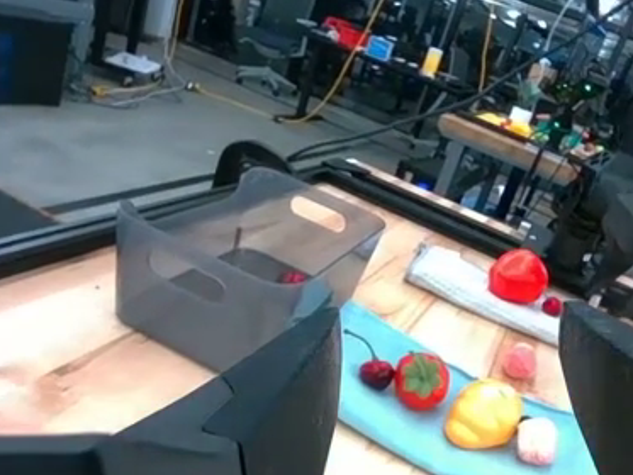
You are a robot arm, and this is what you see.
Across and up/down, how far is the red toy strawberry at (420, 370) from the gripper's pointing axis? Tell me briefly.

Move the gripper 0.004m to the right and 0.162m down.

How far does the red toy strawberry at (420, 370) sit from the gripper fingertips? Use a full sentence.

The straight-line distance between the gripper tips and the red toy strawberry at (420, 370) is 0.278m.

